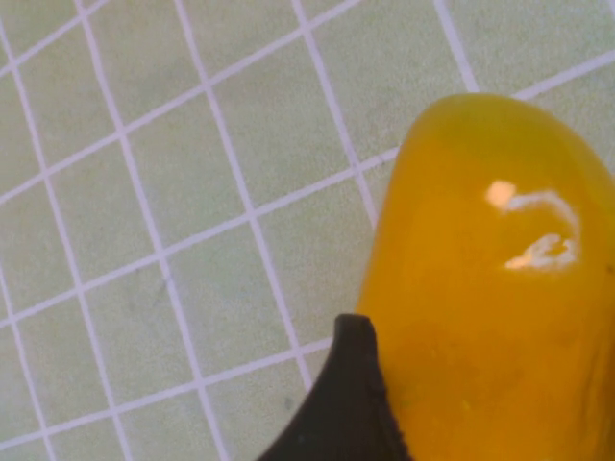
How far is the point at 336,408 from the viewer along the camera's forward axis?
0.077 meters

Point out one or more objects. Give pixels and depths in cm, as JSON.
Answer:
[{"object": "mango", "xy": [490, 317], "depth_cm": 12.2}]

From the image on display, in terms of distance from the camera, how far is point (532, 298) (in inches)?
4.67

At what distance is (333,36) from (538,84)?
62 mm

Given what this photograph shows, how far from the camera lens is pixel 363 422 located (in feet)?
0.242

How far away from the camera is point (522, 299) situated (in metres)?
0.120

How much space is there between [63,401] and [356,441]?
0.642ft

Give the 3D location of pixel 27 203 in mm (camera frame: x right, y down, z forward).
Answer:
(-111, -16, 236)

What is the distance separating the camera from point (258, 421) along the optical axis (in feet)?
0.647

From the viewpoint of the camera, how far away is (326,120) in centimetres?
18.3

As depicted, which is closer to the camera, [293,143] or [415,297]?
[415,297]

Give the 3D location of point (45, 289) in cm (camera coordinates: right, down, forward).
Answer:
(-10.3, 1.8, 23.3)

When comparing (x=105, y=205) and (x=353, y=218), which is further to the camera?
(x=105, y=205)

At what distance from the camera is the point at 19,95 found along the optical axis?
235mm

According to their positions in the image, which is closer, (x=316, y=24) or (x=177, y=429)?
(x=316, y=24)

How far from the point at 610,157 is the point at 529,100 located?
0.084ft

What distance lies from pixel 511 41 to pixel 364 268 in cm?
7.6

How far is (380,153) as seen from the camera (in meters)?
0.176
